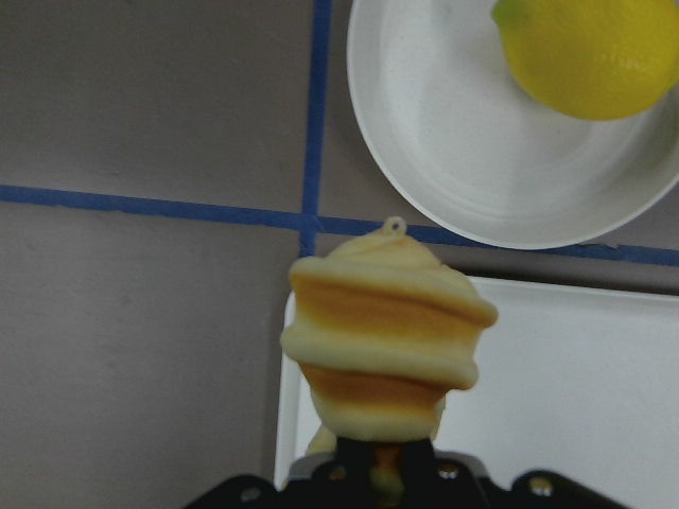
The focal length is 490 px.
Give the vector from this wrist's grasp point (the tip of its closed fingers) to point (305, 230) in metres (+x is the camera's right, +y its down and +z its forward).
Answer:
(-0.034, -0.072, 0.137)

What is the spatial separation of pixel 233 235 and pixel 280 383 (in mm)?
99

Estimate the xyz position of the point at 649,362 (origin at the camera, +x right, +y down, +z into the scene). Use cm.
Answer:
(19.1, 6.7, 30.5)

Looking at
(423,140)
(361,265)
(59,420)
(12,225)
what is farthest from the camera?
(59,420)

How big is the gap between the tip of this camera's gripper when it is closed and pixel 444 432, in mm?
174

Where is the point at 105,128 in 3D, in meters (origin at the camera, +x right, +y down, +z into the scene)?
(-0.138, -0.073, 0.288)

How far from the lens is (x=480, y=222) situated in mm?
278

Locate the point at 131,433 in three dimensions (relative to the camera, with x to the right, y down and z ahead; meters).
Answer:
(-0.139, 0.118, 0.326)

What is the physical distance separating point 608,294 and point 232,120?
24.5 cm

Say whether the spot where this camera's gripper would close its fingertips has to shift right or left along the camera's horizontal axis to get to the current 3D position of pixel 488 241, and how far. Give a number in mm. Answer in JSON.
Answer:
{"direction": "right", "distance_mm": 68}

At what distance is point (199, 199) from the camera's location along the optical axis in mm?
295

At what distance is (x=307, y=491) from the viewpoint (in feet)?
0.37

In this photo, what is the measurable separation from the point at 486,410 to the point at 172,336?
205 millimetres

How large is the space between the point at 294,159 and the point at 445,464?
0.689ft

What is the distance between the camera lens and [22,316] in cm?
31.1

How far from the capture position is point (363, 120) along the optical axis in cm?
25.7

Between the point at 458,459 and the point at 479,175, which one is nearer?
the point at 458,459

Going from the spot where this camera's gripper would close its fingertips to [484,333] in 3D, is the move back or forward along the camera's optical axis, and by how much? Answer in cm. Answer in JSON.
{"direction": "forward", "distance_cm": 14.4}

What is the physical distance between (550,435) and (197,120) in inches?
11.53

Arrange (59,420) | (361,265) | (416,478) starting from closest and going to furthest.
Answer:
(416,478)
(361,265)
(59,420)

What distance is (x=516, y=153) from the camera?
11.07 inches

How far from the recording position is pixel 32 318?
31.1 centimetres

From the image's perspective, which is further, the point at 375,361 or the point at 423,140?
the point at 423,140

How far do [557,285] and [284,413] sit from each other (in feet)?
0.60

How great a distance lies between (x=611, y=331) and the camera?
0.30m

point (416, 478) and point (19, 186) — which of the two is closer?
point (416, 478)

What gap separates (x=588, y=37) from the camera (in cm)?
21.1
